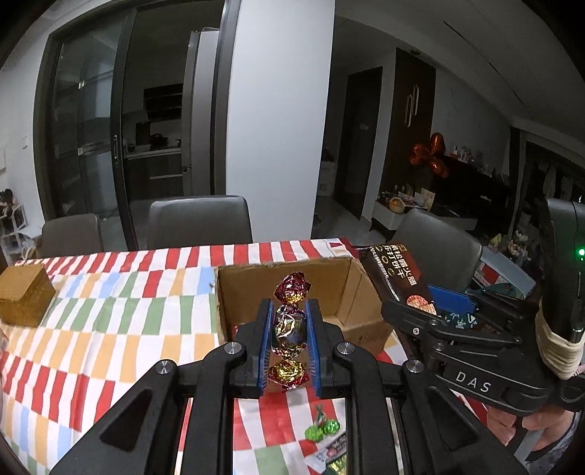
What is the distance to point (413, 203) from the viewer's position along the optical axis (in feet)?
7.543

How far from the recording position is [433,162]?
214.0 cm

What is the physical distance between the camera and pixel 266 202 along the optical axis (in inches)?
56.67

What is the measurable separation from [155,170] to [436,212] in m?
3.962

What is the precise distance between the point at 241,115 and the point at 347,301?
1.171 metres

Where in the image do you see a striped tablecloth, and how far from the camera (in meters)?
(106, 329), 0.321 meters

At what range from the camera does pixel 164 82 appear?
228.7 centimetres

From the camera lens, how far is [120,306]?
385 millimetres

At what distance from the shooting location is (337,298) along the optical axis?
0.416 metres

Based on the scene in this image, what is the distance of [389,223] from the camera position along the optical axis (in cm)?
227.9

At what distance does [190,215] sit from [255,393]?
750 mm

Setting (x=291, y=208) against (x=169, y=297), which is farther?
(x=291, y=208)

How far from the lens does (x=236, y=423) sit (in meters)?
0.232

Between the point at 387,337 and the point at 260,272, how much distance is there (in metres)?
0.211

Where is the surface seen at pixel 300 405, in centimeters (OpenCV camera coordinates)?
(1.2, 25.0, 27.1)

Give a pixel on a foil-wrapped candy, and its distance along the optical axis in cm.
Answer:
(289,331), 10.2 cm

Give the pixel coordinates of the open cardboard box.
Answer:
(343, 329)

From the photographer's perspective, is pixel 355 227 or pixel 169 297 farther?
pixel 355 227

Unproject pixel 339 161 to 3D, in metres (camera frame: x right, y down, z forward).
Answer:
(0.756, -1.211, 3.436)

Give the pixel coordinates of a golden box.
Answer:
[22, 298]
